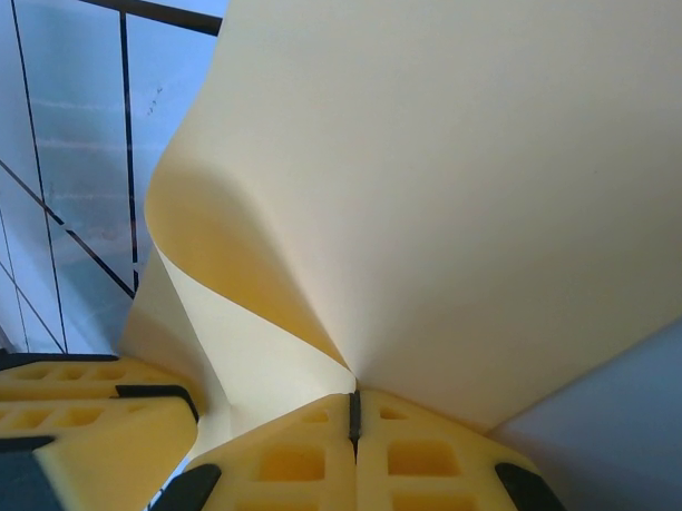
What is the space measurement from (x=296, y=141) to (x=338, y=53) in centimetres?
1.9

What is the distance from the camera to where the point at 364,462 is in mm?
62

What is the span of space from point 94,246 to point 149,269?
0.066 m

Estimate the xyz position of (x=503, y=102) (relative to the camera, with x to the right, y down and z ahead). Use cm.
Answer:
(2.3, -2.2, 6.2)

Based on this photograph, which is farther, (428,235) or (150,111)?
(150,111)

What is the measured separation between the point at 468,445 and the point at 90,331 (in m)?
0.214

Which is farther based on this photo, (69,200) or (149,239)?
(69,200)

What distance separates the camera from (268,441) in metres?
0.070

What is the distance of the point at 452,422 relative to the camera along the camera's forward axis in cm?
8.1

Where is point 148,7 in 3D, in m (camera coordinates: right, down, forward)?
(-0.050, -0.065, 0.115)

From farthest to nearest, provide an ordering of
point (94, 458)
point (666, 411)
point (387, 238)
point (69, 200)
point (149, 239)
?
point (69, 200), point (149, 239), point (94, 458), point (387, 238), point (666, 411)

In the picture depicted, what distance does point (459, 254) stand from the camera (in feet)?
0.237

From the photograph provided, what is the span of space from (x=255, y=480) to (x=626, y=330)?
0.055 m

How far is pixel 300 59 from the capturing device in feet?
0.271

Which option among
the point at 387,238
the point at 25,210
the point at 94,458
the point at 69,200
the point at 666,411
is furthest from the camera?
the point at 25,210

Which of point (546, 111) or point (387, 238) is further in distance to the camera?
point (387, 238)

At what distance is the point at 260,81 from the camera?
3.58 inches

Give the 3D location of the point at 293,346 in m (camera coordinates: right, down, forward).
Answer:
(-0.011, 0.022, 0.104)

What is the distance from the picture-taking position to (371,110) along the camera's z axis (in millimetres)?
76

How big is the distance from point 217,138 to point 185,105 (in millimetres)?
19

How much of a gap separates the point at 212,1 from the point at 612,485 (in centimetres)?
11.8

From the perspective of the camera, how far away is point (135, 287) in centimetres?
16.7

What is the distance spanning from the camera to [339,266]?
3.53 inches
